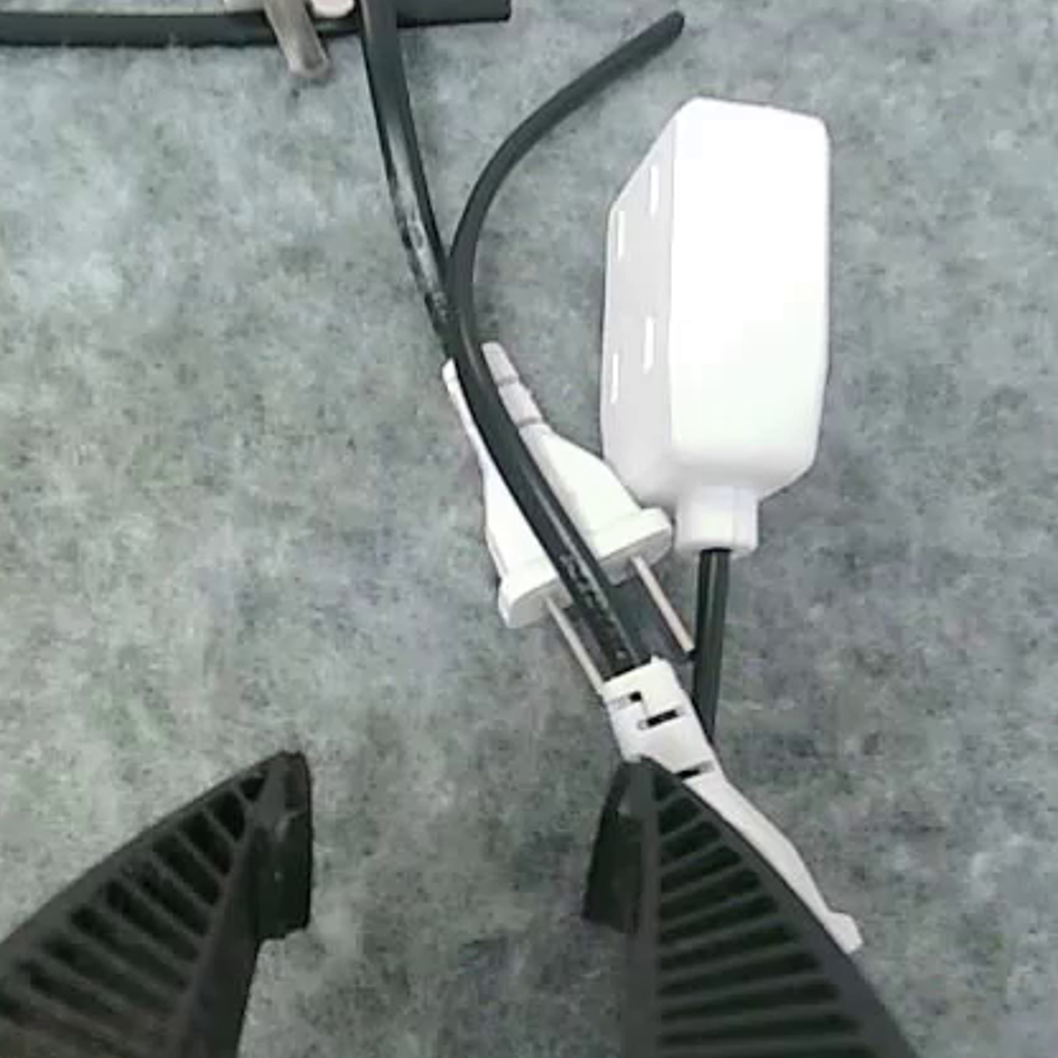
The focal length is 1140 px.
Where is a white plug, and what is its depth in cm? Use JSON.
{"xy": [718, 225], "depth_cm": 13.6}
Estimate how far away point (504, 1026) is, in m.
0.139
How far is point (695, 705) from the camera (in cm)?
14.3
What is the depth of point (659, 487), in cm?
14.0
